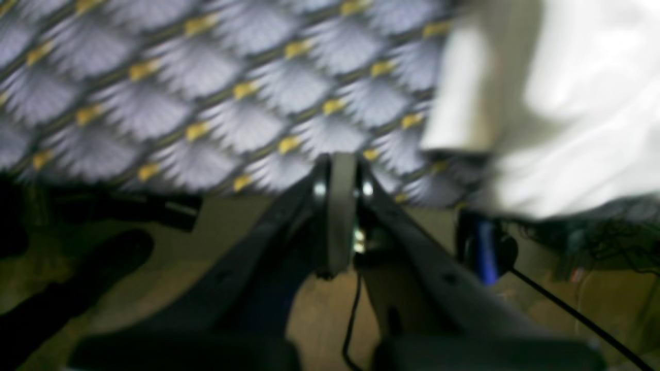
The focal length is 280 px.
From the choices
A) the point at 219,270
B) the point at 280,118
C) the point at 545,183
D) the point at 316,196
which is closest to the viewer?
the point at 219,270

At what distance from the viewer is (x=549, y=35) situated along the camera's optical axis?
4.96 inches

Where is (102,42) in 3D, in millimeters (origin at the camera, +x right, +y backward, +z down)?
(-90, -106, -56)

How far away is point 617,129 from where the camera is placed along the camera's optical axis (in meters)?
0.14

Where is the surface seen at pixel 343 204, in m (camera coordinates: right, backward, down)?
(0.003, -0.099, 0.006)

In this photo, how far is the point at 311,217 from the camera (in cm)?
9.2

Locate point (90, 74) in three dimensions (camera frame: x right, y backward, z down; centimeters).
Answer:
(-9.6, -10.8, -4.5)

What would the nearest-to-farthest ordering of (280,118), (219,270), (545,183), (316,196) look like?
(219,270)
(316,196)
(280,118)
(545,183)

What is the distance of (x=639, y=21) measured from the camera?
0.424ft

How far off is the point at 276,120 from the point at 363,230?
6.3cm

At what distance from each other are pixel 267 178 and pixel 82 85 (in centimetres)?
8.0

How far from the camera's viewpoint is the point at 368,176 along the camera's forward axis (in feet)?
0.33

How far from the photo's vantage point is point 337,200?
0.323 feet

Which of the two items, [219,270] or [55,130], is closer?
[219,270]

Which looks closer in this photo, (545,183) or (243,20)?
(243,20)

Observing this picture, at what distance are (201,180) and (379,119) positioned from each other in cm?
8.5

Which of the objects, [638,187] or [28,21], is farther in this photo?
[638,187]

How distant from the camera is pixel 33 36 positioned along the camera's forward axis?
10.2 cm

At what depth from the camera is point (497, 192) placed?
148 mm

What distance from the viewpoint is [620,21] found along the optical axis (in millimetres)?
128

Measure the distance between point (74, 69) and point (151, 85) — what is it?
28mm

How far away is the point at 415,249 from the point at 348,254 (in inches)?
1.41
